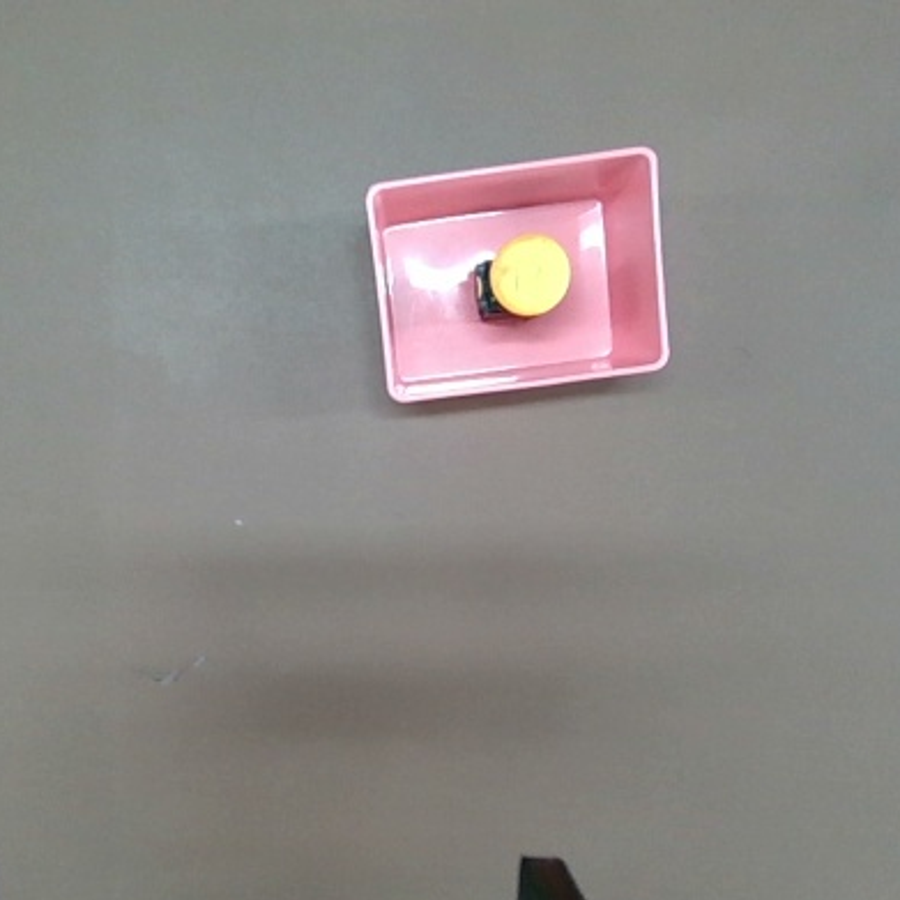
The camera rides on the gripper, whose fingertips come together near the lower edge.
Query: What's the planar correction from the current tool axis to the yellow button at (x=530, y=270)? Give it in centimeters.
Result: Right: 11.5 cm, up: 16.7 cm
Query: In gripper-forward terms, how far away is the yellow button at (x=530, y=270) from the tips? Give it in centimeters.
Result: Approx. 29.0 cm
